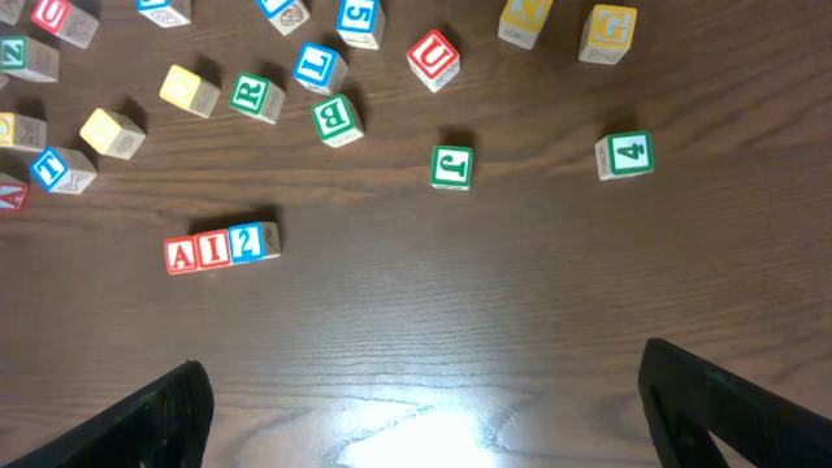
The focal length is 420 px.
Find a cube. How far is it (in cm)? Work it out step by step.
Position in the image: (113, 135)
Edges: (99, 153), (126, 116)
Size in pixels = sqrt((126 - 99)^2 + (153 - 116)^2) = 46 px
Real size: about 4.1 cm
Depth = focal length * real size / size in pixels = 420 * 4.1 / 46 = 37.4 cm
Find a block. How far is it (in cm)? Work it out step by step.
Position in the image: (611, 21)
Edges: (584, 31), (631, 38)
Size in pixels = sqrt((631 - 584)^2 + (38 - 31)^2) = 48 px
Real size: about 3.4 cm
Depth = focal length * real size / size in pixels = 420 * 3.4 / 48 = 29.8 cm
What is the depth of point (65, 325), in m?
0.40
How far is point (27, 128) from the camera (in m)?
0.39
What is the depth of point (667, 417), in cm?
8.5
